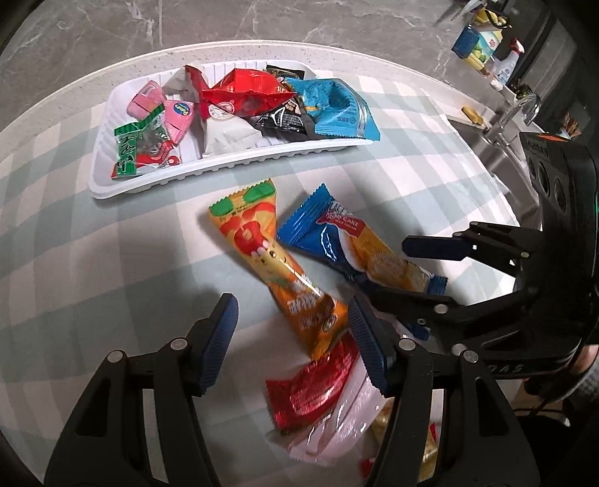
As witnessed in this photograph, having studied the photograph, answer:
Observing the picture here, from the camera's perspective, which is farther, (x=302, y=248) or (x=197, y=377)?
(x=302, y=248)

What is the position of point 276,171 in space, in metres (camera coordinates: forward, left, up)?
(0.202, 0.014, 0.063)

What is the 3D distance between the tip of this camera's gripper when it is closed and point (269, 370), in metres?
0.050

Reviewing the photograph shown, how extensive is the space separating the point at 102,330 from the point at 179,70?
0.895 ft

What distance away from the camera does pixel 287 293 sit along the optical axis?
5.60 inches

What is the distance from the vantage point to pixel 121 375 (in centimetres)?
5.2

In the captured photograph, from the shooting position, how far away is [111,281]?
129 mm

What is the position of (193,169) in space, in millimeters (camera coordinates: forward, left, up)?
(152, 71, 53)

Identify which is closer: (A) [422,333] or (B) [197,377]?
(B) [197,377]

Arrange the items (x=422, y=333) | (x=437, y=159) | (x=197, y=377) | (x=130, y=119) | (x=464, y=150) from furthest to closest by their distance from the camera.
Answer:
(x=464, y=150), (x=437, y=159), (x=130, y=119), (x=422, y=333), (x=197, y=377)

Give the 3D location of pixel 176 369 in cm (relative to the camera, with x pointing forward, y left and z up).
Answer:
(6.1, 3.8, -4.2)

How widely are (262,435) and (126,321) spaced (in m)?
0.118

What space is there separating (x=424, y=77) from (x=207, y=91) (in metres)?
0.524

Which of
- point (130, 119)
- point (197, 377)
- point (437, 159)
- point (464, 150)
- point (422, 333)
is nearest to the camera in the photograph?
point (197, 377)

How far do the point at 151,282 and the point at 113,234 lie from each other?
0.055 metres

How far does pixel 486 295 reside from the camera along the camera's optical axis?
0.202m

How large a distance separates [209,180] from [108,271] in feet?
0.367

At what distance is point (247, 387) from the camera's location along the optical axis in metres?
0.124

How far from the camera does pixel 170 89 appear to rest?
215 millimetres

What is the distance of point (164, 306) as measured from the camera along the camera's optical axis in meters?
0.133

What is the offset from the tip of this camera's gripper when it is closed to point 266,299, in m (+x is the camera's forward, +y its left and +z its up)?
(0.021, 0.017, -0.004)

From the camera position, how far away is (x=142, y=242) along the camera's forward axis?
0.147 metres

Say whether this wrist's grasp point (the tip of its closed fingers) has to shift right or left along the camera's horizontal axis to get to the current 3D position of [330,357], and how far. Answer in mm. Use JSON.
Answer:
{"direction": "right", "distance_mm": 25}

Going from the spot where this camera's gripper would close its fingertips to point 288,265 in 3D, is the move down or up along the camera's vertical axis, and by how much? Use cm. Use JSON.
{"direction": "up", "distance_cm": 2.1}

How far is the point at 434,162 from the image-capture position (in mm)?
284

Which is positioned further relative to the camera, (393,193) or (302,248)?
(393,193)

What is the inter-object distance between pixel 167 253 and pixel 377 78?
47.2 cm
